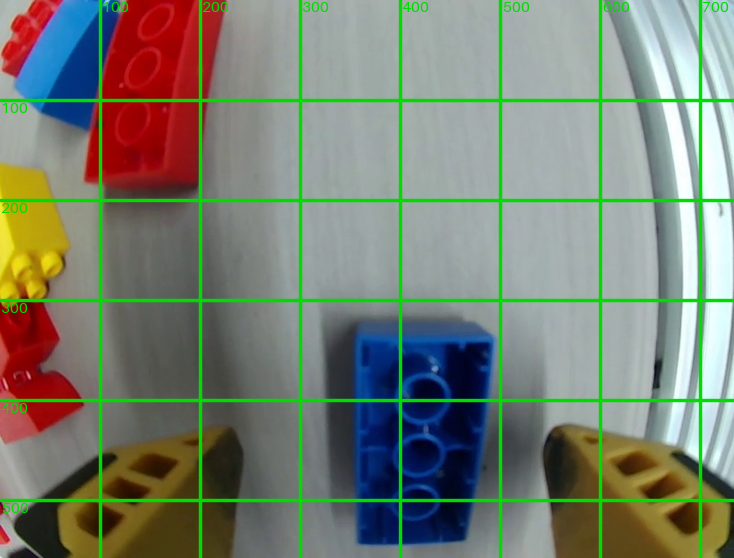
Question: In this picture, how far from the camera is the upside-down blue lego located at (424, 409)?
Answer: 0.09 metres.

